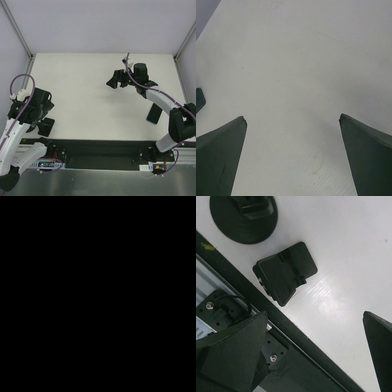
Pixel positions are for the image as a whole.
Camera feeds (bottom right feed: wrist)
distance from camera to the metal rail near 210,290?
1: 31.2 cm
2: 51.4 cm
1
Left or right of the claw is the metal rail near 210,290?
1: right
2: left
2
